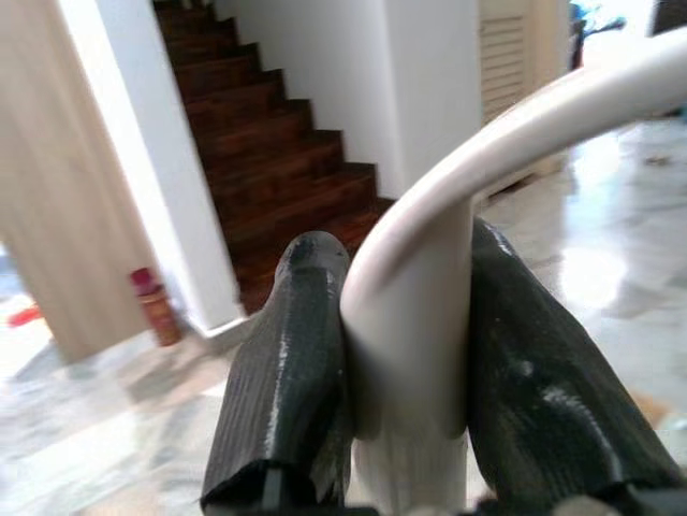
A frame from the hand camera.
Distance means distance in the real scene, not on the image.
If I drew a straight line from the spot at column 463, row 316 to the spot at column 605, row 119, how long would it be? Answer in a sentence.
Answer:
I'd say 4.2 centimetres.
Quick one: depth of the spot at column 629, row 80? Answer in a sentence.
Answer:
It's roughly 6.8 centimetres from the lens.
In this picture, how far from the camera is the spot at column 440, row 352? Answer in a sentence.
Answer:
I'd estimate 6.4 centimetres.
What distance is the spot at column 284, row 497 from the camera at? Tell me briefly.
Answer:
Roughly 8.3 centimetres.
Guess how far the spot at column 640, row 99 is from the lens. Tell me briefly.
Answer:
About 6.9 centimetres from the camera.
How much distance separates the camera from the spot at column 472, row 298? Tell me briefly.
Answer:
Roughly 6.7 centimetres.
